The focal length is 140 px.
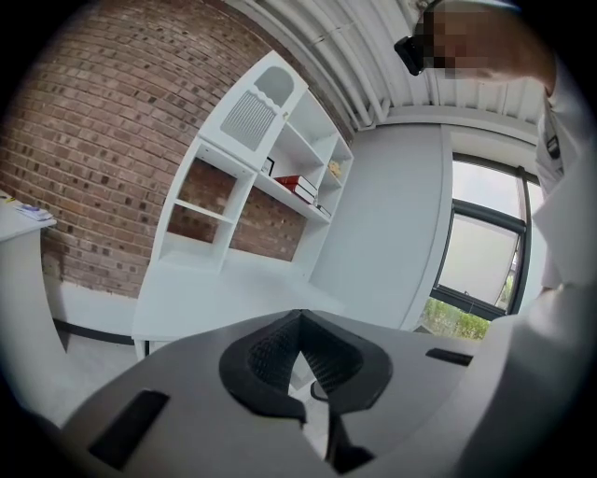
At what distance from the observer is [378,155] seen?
4.312 feet

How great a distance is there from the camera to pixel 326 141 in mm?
947

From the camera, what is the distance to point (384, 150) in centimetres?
127.7

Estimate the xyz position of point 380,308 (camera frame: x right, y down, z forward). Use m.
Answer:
(0.659, 0.559, 0.986)

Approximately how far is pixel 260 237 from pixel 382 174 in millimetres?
1338

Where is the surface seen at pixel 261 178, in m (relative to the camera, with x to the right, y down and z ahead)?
(-0.189, -0.311, 0.674)

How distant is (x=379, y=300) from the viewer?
1.012 meters

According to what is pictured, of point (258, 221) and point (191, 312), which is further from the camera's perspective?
point (258, 221)

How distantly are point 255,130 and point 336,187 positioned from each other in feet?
2.638

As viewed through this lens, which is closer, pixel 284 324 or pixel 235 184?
pixel 284 324

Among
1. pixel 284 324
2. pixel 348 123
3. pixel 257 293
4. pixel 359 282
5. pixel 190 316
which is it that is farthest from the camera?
pixel 348 123

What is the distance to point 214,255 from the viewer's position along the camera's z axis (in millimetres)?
676

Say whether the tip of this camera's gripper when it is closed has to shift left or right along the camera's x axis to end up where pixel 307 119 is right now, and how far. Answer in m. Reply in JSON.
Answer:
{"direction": "right", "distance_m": 0.056}

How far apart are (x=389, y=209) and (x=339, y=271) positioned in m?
0.737

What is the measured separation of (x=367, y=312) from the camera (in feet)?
3.391

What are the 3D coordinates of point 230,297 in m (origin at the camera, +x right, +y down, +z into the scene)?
(-0.247, 0.210, 0.466)

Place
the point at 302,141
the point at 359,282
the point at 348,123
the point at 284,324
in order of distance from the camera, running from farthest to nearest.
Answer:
the point at 348,123, the point at 359,282, the point at 302,141, the point at 284,324

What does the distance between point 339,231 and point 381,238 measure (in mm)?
419

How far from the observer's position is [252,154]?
1.787 ft

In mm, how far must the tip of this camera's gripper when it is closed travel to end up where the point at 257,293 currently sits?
547

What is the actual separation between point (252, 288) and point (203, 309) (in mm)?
282

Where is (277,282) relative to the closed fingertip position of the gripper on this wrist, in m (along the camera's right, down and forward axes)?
(-0.136, 0.206, 0.721)

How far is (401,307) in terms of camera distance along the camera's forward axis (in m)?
0.893

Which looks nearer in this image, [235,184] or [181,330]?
[181,330]

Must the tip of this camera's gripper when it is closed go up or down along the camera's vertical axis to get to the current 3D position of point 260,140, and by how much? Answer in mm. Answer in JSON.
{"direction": "up", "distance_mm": 502}

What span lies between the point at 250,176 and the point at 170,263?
51.4 cm

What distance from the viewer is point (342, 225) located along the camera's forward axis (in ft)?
4.521
